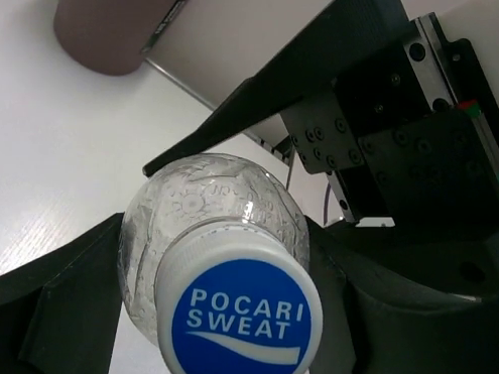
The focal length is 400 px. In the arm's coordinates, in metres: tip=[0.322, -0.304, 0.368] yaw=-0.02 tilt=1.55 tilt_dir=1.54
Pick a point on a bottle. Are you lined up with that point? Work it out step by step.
Bottle: pixel (218, 289)
Where the gripper would land, going straight down: (207, 223)
Gap right in the picture ~ -0.021 m, after correcting for the viewing angle (in raw pixels, the point is right of the landing spot)
Gap up in the picture ~ -0.046 m
Picture right, in the arm's axes = (cos(yaw), sin(yaw)) = (cos(-0.02), sin(-0.02)) = (1.000, -0.020)
Picture up, in the arm's axes = (-sin(yaw), cos(yaw)) = (0.020, 1.000)
Move = gap right * picture right + gap up * picture up = -0.021 * (1.000, -0.020) + (-0.046) * (0.020, 1.000) = (-0.022, -0.046) m
Target = tip + move = (0.322, -0.304) + (-0.022, -0.046) = (0.300, -0.350) m
Distance to move = sqrt((-0.022)**2 + (-0.046)**2) = 0.051 m
Lined up (within 0.02 m)? 0.051 >= 0.02, so no
